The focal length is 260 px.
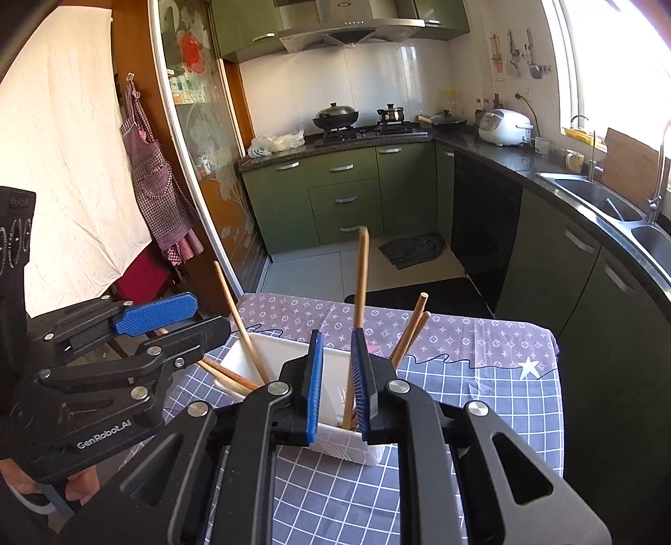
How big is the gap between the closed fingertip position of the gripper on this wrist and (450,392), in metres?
0.252

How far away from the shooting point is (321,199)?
1665mm

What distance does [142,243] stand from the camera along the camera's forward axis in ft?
3.188

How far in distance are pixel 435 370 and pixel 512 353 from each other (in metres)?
0.129

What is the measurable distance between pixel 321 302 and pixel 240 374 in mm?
274

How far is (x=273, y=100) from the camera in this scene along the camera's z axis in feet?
5.430

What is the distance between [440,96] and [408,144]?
800 millimetres

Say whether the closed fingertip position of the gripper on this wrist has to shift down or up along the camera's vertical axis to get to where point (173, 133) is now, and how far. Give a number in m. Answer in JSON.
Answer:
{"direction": "up", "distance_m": 0.648}

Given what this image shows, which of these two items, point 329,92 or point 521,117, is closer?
point 521,117

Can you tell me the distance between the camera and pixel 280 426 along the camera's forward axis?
0.216 feet

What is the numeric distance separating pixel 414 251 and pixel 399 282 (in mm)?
333

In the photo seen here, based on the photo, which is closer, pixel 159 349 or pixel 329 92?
pixel 159 349

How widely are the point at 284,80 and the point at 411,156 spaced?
115.8cm

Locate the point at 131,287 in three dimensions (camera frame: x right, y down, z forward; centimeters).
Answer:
(-98.3, 5.2, 98.0)

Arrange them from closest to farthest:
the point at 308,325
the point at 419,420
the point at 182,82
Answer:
the point at 419,420, the point at 308,325, the point at 182,82

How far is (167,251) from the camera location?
113.1 cm

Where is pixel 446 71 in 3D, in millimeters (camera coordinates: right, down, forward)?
(930, -1695, 1474)

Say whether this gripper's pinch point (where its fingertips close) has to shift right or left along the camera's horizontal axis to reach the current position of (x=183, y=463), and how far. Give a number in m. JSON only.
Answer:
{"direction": "left", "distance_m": 0.038}

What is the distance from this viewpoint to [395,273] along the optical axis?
163.6 centimetres

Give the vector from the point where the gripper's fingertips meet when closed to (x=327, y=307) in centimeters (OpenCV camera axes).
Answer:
(-1.2, 2.0, 33.7)

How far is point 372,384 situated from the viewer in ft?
0.263

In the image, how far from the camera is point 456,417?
0.219ft

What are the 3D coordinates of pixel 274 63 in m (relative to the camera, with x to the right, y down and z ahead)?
(-0.461, -1.657, 1.460)

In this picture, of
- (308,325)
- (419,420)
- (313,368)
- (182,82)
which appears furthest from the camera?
(182,82)

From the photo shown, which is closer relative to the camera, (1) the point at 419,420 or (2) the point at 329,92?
(1) the point at 419,420

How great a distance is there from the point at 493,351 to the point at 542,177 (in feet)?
2.470

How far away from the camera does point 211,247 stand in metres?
1.183
